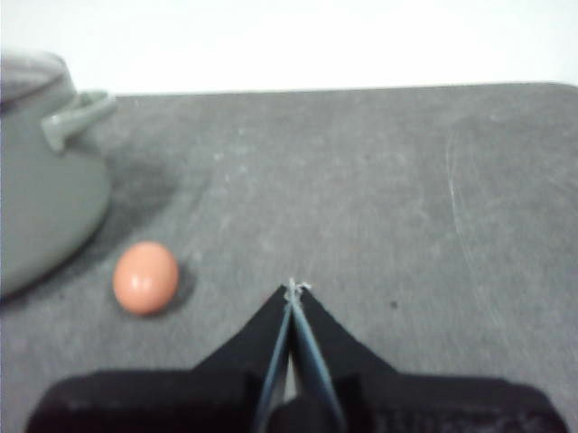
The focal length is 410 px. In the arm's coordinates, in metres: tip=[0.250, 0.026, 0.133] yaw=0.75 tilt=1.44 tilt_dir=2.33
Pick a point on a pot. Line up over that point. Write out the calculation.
Pot: at (46, 171)
Going straight down, the gripper lands: below the image
Gap right in the image ≈ -0.177 m
Gap up in the image ≈ 0.164 m
Image right, in the arm's axes = (cos(yaw), sin(yaw)) = (cos(0.75), sin(0.75)) = (0.732, 0.682)
Image up, in the arm's axes = (-sin(yaw), cos(yaw)) = (-0.682, 0.732)
Move = gap right × image right + gap up × image up = -0.177 × (0.732, 0.682) + 0.164 × (-0.682, 0.732) = (-0.241, -0.001) m
Goal = tip + move = (0.250, 0.026) + (-0.241, -0.001) = (0.009, 0.025) m
Length of the move = √((-0.241)² + (-0.001)²) = 0.241 m
Lined up before the move (within 0.02 m)? 0.241 ≥ 0.02, so no
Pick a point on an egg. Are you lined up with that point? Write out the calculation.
Egg: at (145, 278)
Going straight down, the gripper lands: below the image
Gap right in the image ≈ -0.104 m
Gap up in the image ≈ 0.116 m
Image right, in the arm's axes = (cos(yaw), sin(yaw)) = (cos(0.75), sin(0.75)) = (0.732, 0.682)
Image up, in the arm's axes = (-sin(yaw), cos(yaw)) = (-0.682, 0.732)
Move = gap right × image right + gap up × image up = -0.104 × (0.732, 0.682) + 0.116 × (-0.682, 0.732) = (-0.155, 0.014) m
Goal = tip + move = (0.250, 0.026) + (-0.155, 0.014) = (0.095, 0.040) m
Length of the move = √((-0.155)² + 0.014²) = 0.156 m
Lined up (within 0.02 m)? 0.156 ≥ 0.02, so no
